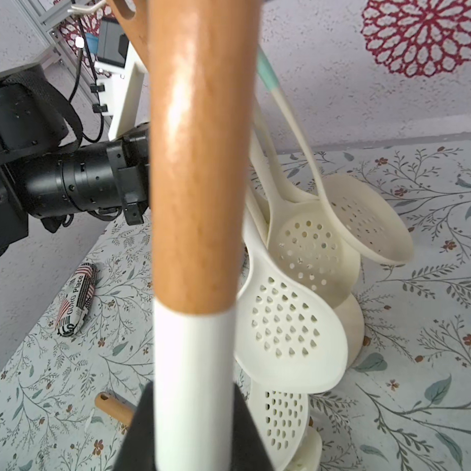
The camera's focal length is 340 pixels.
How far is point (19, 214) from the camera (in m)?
0.28
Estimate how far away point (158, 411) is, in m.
0.06
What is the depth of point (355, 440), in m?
0.34
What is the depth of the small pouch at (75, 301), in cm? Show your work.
Actual size ~ 15.2 cm
Edges: (64, 336), (88, 262)
Size in pixels = sqrt((88 - 64)**2 + (336 - 262)**2) = 78 px
Distance = focal length * actual size / size in pixels = 340 * 15.2 / 78 = 66.3 cm
